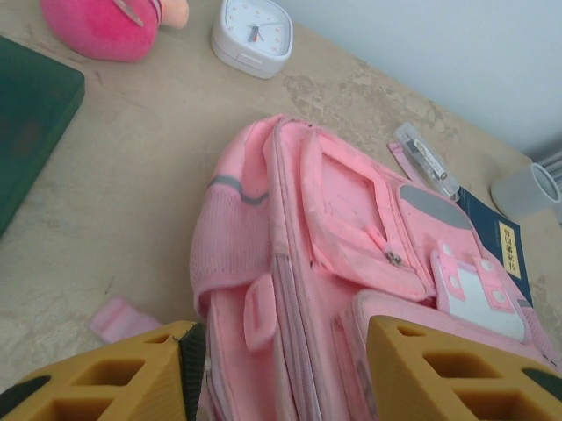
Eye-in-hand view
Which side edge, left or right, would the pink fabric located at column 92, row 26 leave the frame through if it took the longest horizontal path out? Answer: right
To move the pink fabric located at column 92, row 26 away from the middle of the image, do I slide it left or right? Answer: left
